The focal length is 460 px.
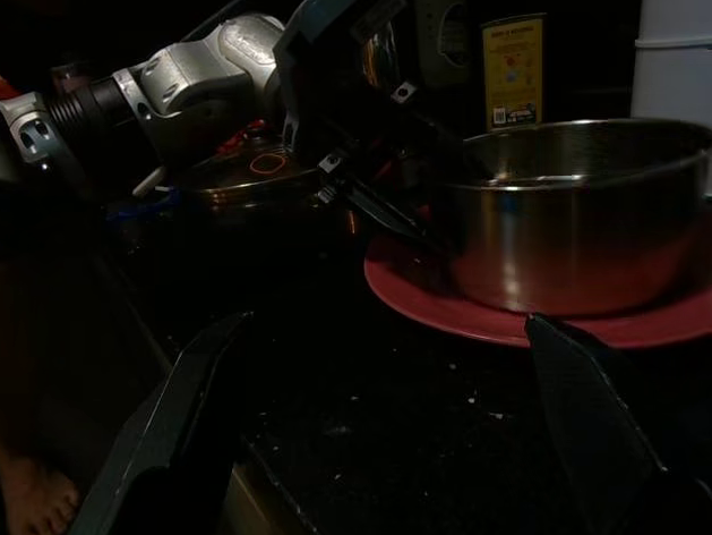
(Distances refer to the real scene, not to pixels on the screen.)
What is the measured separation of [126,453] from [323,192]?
0.20 m

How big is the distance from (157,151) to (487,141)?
0.645 feet

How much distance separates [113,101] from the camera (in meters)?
0.25

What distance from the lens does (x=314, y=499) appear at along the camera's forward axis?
0.519 ft

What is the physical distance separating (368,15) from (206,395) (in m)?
0.17

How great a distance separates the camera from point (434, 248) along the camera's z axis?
0.23m

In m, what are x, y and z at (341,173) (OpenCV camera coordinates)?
(-0.008, -0.049, 0.239)

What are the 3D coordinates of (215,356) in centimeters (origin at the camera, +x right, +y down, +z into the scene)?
(-2.5, 1.6, 8.2)

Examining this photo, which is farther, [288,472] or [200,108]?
[200,108]

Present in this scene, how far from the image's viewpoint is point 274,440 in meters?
0.19

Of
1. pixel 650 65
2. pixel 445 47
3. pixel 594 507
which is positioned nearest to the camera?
pixel 594 507

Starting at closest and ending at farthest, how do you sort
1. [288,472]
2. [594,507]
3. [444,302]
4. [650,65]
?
[594,507], [288,472], [444,302], [650,65]

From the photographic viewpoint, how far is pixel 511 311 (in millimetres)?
220

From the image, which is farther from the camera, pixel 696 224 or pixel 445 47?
pixel 445 47

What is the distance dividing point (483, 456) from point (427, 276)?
0.388ft

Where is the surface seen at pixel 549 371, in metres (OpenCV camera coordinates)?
(0.040, 0.021, 0.095)

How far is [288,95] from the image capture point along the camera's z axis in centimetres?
21.4

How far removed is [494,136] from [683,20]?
15.4cm

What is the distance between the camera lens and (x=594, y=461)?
0.252 ft

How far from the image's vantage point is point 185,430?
0.07 meters

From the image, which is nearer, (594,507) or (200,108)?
(594,507)

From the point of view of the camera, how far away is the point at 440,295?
0.24 metres
